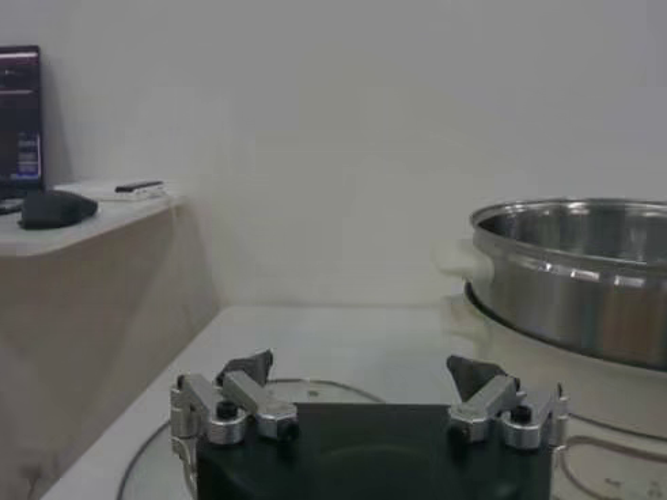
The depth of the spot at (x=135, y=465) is 46.4 cm.
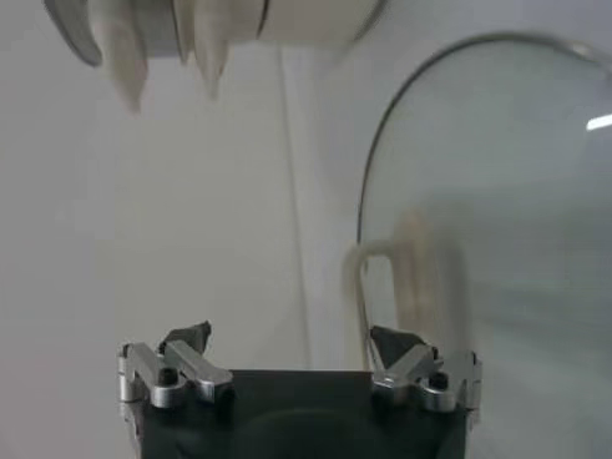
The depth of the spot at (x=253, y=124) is 61.7 cm.
